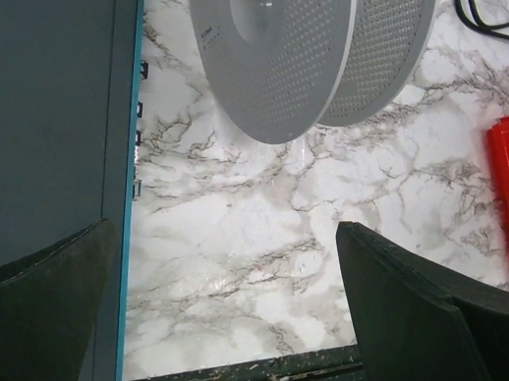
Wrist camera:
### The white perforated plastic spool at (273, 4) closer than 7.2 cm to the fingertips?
no

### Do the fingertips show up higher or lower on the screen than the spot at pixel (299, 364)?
higher

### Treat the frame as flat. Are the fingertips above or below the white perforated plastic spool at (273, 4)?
below

